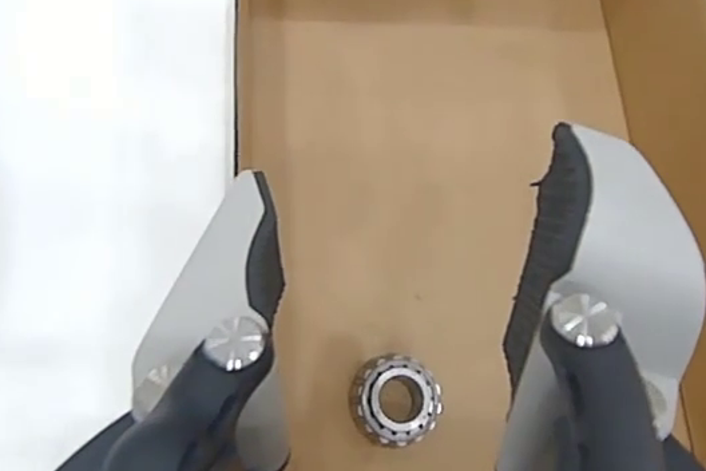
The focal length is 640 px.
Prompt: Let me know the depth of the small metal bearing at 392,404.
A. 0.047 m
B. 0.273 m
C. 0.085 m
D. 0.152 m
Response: B

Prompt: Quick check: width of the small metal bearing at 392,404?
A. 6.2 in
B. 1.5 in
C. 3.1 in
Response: B

